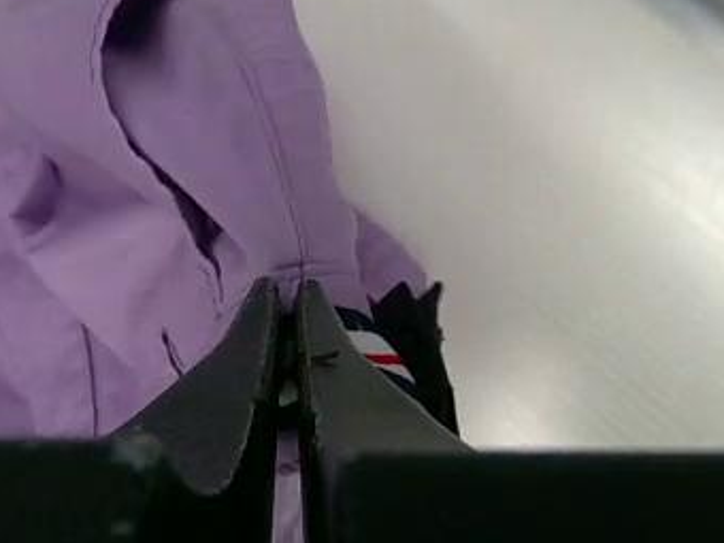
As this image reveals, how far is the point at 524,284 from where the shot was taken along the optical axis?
37.7 cm

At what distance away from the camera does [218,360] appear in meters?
0.109

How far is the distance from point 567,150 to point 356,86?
0.102 m

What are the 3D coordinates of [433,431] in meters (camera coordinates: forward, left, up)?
(0.088, -0.007, -0.016)

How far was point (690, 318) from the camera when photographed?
1.183ft

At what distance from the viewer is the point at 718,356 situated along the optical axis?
1.176 feet

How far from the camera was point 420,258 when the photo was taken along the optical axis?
38.8 centimetres

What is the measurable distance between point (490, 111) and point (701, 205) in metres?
0.097

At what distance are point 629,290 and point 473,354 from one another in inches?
2.85

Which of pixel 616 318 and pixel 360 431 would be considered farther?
pixel 616 318

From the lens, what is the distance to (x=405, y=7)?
38.7cm

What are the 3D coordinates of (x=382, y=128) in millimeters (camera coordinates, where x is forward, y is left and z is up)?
(391, -9, 67)

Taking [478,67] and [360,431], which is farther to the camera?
[478,67]

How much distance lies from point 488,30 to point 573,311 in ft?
0.432

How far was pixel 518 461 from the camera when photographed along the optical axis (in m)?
0.036

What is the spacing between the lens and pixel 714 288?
0.358 metres

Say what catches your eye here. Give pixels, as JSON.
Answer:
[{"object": "trousers", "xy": [43, 269]}]
